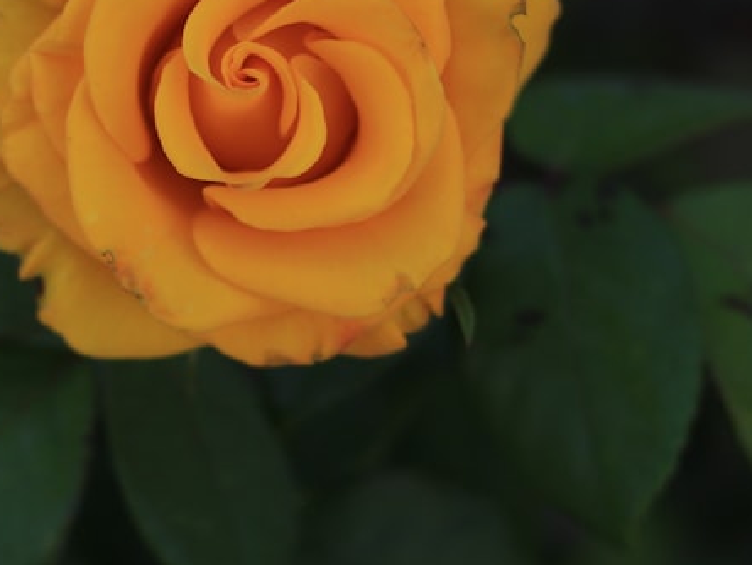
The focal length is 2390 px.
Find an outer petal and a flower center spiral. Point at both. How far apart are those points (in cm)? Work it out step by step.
Outer petal: pixel (470, 7), depth: about 32.2 cm
Flower center spiral: pixel (249, 95), depth: about 32.4 cm
Gap across the image: about 3.2 cm
Depth gap = 32.4 - 32.2 = 0.2 cm
Straight-line distance = sqrt(gap across the image^2 + depth gap^2) = sqrt(3.2^2 + 0.2^2) = 3.2 cm
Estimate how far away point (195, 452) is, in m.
0.380
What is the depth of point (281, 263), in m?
0.312
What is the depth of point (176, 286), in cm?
31.0
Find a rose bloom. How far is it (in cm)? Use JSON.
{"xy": [247, 87], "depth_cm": 32.5}
